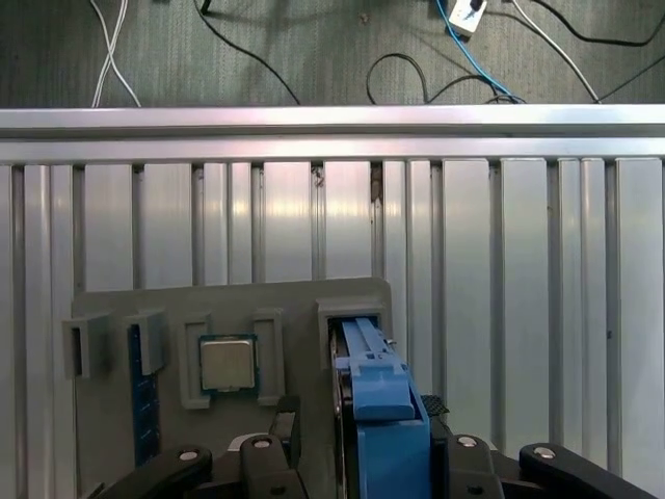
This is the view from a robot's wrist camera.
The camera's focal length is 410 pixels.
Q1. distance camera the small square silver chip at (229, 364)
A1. about 25.3 centimeters

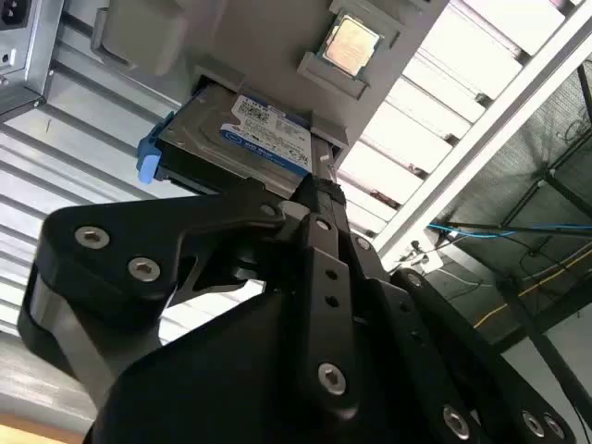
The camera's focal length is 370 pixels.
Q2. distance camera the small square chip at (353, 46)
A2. about 26.7 centimeters

